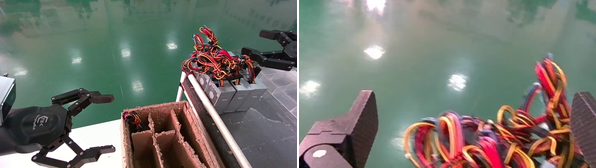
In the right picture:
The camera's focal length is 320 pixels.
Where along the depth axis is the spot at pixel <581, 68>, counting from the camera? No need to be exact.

2.9 m.

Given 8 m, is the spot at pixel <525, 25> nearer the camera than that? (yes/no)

Yes.

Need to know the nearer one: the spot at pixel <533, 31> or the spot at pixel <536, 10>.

The spot at pixel <533, 31>.

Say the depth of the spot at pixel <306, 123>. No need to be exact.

1.8 m.

